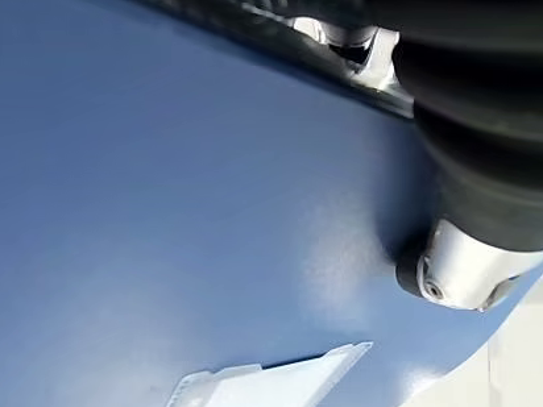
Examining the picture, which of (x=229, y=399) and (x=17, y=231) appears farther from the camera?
(x=229, y=399)

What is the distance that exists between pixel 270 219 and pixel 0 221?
4.7 centimetres

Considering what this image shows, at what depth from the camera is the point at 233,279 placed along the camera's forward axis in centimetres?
9.6

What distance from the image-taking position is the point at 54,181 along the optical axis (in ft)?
0.219

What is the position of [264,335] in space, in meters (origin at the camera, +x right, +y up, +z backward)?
(-0.002, -0.037, -0.112)

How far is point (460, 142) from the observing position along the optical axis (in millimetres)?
74

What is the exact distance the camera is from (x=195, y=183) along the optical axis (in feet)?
0.253

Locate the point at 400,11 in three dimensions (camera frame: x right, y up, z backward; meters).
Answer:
(0.019, 0.028, -0.061)

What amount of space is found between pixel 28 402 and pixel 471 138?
0.337 feet

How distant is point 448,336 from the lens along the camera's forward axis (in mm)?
167

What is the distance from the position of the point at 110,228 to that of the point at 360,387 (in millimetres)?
137

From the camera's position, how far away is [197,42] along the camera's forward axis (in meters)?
0.063

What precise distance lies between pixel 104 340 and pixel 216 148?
4.8 cm

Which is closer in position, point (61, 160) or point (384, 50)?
point (61, 160)

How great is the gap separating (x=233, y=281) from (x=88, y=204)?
0.037 m

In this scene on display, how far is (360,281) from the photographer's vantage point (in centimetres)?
11.5

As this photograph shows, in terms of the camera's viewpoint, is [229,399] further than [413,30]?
Yes

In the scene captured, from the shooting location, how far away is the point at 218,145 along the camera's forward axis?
74 mm

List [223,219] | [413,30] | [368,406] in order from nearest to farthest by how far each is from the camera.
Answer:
[413,30]
[223,219]
[368,406]

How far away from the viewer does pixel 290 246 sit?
97mm

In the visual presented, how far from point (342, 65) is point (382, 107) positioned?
11 mm

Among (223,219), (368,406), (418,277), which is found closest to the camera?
(223,219)

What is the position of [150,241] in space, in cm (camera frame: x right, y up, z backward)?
(-2.3, -0.7, -8.0)
